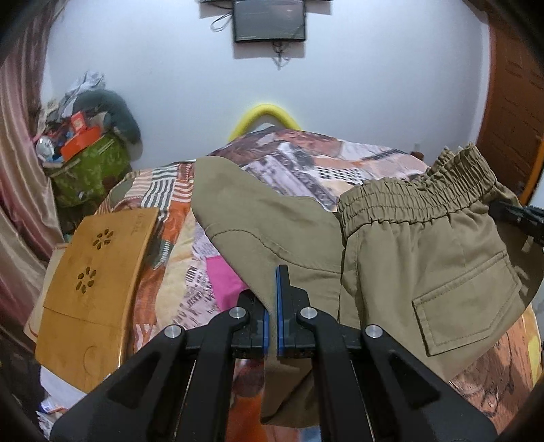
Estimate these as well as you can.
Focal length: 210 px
**Pick the nearer of the point at (384,225) and the point at (363,94).**
The point at (384,225).

**Distance between the point at (224,103) and the point at (363,94) please
(in mm)**
919 millimetres.

**Compare the depth of the point at (397,227) and the point at (297,163); which is closer to the camera?**
The point at (397,227).

